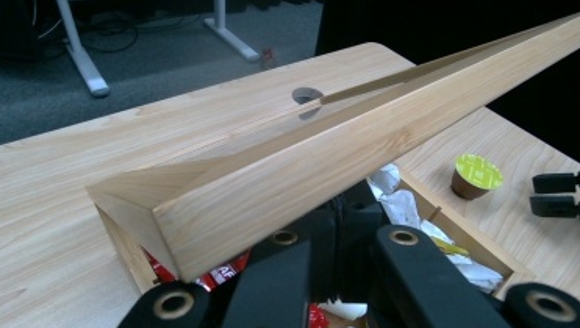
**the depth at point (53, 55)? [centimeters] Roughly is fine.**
Looks like 153 centimeters.

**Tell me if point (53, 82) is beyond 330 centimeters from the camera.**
No

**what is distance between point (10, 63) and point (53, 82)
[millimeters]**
Approximately 243 millimeters.

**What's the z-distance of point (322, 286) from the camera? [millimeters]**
It's 80 millimeters away.

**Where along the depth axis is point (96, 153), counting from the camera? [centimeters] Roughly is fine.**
36 centimeters from the camera.

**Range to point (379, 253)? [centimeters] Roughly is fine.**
7 centimeters, roughly.

